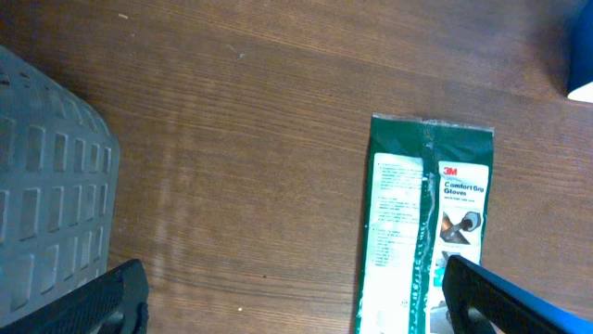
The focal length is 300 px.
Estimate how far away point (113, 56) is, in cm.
31.1
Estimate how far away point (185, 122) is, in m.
0.314
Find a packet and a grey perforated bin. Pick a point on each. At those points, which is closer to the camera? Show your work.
Packet: pixel (431, 156), depth ≈ 32.8 cm
Grey perforated bin: pixel (58, 144), depth ≈ 19.8 cm
Depths: 19.8 < 32.8
Closer to the camera: grey perforated bin
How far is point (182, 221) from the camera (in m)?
0.310
